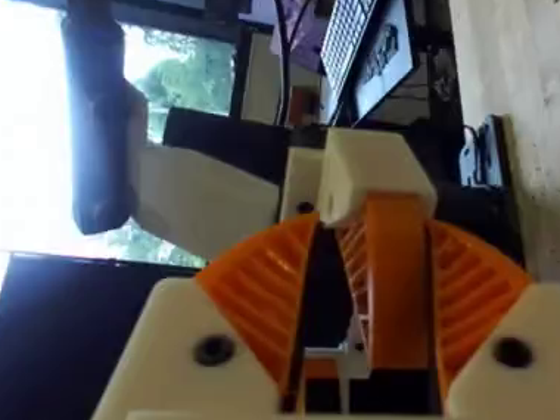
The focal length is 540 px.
Q1. How far away does pixel [12, 109] sit from the point where this was shot?
A1. Approximately 282.8 centimetres.

Q2. does pixel [391, 52] exceed 210 centimetres in distance from the camera
Write 1 for yes and 0 for no.
A2. 0

Q3. What's the distance to pixel [481, 18] from the camera position?
A3. Approximately 54.6 centimetres.

Q4. Which is further off, pixel [217, 75] or pixel [475, 180]?
A4. Pixel [217, 75].

Q5. Depth reading at pixel [239, 92]?
A5. Approximately 324.4 centimetres.

